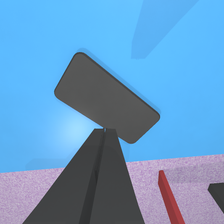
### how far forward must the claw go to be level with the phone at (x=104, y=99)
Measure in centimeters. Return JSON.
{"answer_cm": 7.9}

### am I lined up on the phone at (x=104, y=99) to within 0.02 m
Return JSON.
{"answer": true}

